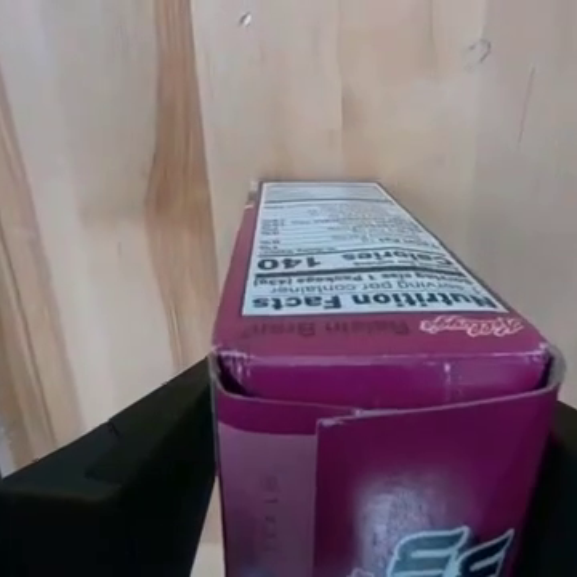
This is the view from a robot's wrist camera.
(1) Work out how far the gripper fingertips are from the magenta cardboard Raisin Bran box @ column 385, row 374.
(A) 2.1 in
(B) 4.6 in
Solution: A
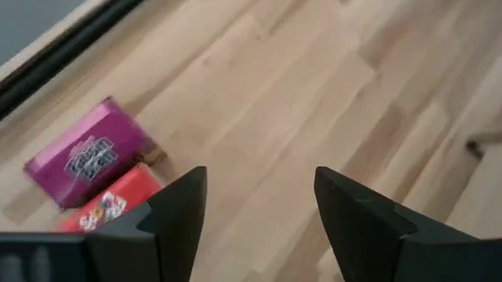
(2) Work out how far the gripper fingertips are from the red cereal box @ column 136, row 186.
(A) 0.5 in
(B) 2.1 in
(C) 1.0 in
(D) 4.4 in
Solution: D
